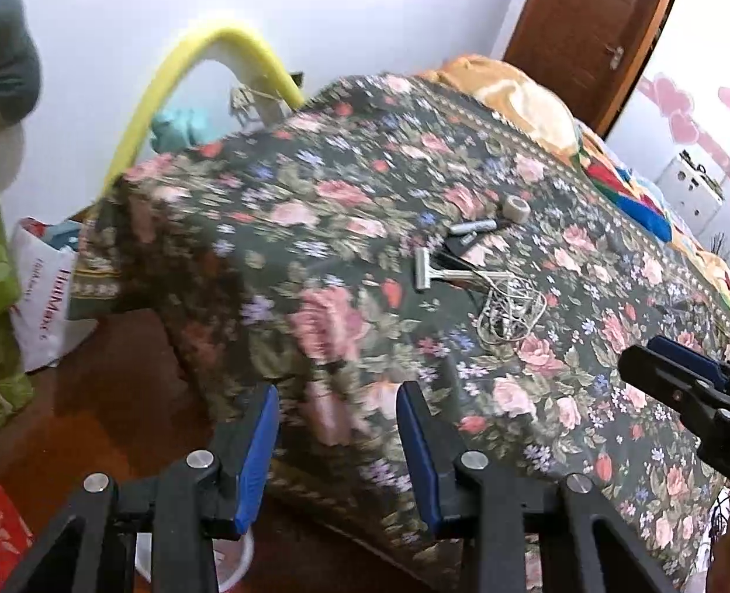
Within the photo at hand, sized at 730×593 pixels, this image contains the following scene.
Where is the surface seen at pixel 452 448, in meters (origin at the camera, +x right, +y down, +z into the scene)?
(0.022, 0.037, 0.080)

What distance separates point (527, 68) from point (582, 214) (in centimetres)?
252.6

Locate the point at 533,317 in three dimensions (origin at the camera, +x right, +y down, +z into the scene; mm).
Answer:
(181, 22, 356)

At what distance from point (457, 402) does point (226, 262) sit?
217 mm

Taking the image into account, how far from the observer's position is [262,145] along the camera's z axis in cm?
36.6

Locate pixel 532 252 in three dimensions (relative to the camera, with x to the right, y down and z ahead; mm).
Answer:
(219, -57, 432)

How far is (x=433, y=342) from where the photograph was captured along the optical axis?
30.5cm

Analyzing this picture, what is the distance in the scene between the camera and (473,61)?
695 millimetres

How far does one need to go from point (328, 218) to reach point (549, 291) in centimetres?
27.2

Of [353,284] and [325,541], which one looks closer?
[353,284]

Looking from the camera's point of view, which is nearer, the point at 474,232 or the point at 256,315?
the point at 256,315

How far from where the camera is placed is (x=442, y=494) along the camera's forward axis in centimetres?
6.5

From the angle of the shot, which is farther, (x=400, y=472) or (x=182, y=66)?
(x=182, y=66)

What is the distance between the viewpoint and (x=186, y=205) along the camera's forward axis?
291mm

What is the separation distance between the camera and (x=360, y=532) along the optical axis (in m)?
0.313

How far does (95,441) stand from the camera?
526 millimetres

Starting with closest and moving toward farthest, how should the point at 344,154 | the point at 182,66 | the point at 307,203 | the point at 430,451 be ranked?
the point at 430,451 → the point at 307,203 → the point at 344,154 → the point at 182,66

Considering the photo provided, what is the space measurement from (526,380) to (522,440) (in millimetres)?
60

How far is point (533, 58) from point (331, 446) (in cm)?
298.3

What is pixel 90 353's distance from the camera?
633 mm

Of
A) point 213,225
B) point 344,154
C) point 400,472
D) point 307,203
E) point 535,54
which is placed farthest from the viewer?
point 535,54

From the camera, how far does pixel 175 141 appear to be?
67.4 centimetres

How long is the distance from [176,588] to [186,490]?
0.026 metres
